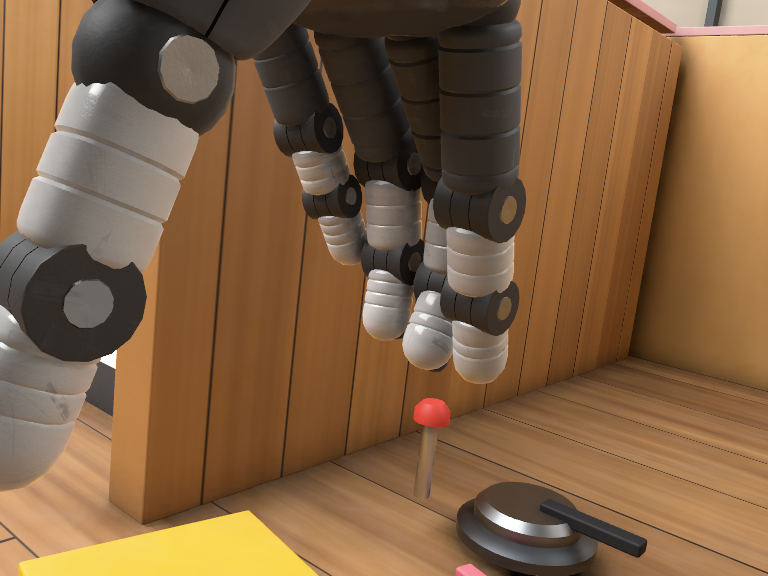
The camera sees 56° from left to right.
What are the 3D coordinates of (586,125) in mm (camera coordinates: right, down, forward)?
(257, -206, 914)

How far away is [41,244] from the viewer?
135 millimetres

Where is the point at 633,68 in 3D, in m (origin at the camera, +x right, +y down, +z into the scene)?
(0.342, -0.301, 0.989)

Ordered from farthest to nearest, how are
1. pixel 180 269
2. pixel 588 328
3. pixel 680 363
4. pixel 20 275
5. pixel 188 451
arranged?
pixel 680 363 → pixel 588 328 → pixel 188 451 → pixel 180 269 → pixel 20 275

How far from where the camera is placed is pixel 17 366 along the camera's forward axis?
135 mm

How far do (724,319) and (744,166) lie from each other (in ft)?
0.769

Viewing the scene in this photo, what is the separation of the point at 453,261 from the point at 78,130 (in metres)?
0.136

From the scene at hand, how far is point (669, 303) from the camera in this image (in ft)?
3.835

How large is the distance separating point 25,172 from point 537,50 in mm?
789

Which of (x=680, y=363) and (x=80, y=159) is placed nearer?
(x=80, y=159)

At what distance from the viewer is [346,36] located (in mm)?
241

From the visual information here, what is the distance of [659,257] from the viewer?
117.5cm

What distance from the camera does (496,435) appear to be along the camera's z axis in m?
0.768

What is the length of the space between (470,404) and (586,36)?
18.16 inches

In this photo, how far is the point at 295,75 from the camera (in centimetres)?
25.9

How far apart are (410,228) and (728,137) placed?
0.986 meters

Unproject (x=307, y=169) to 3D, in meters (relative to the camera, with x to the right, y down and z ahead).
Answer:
(-0.029, -0.046, 0.278)

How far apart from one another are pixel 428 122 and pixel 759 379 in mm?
1025

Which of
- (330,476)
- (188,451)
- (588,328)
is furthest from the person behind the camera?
(588,328)

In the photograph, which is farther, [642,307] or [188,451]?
[642,307]

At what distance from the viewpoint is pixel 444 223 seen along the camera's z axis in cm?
24.2

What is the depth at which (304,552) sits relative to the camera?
49.9 centimetres

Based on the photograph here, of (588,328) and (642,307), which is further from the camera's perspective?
(642,307)
